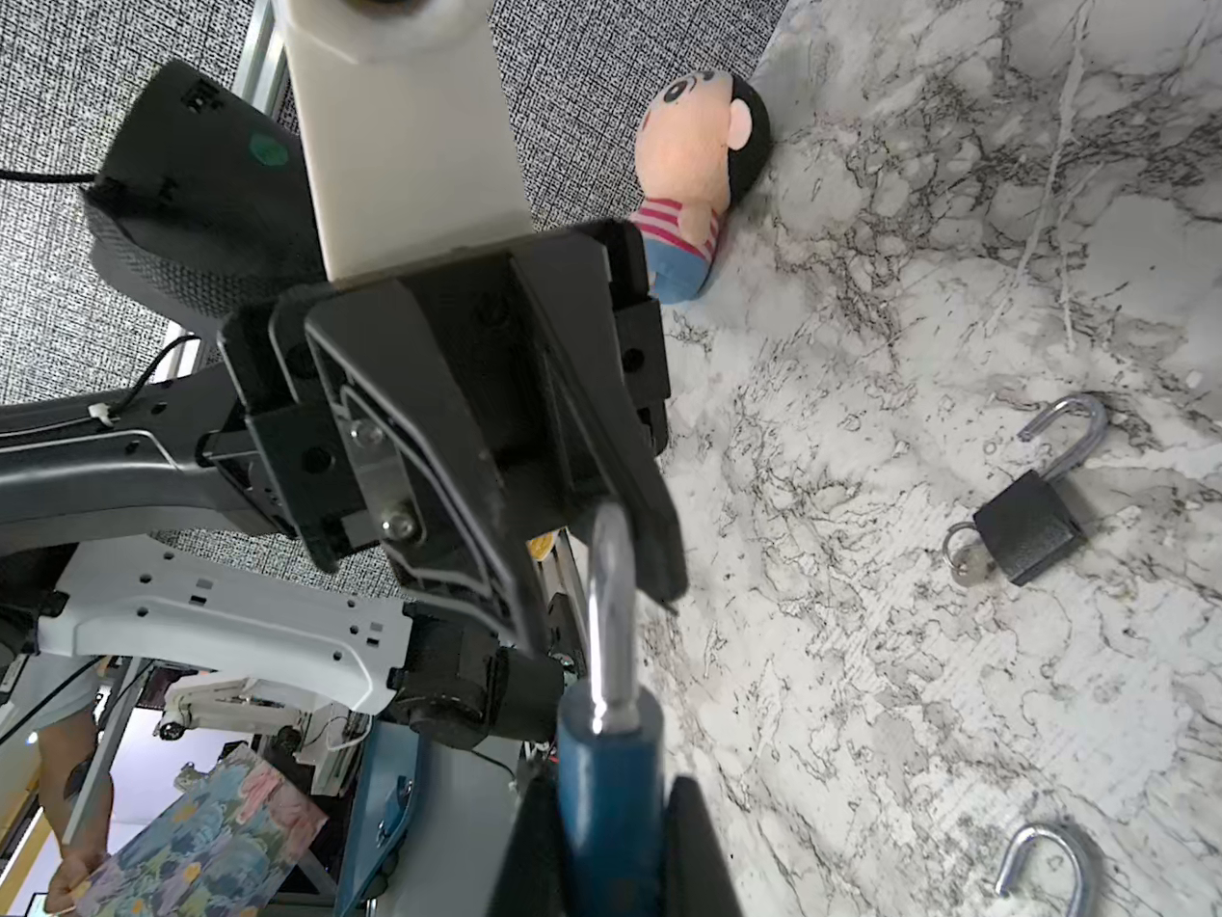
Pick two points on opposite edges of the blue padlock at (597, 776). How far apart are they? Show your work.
True size ≈ 1.3 cm
Edges: (558, 777), (663, 775)
Size in the image = √((663 - 558)² + (777 - 775)²) = 105 px
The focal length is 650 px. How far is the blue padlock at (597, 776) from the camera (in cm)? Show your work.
Depth = focal length × true size / size in the image = 650 × 1.3 / 105 = 8.0 cm
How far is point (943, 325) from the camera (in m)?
0.31
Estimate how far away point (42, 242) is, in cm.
58.4
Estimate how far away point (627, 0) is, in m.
0.62
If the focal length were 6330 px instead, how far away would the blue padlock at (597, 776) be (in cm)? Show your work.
Depth = focal length × true size / size in the image = 6330 × 1.3 / 105 = 78.4 cm
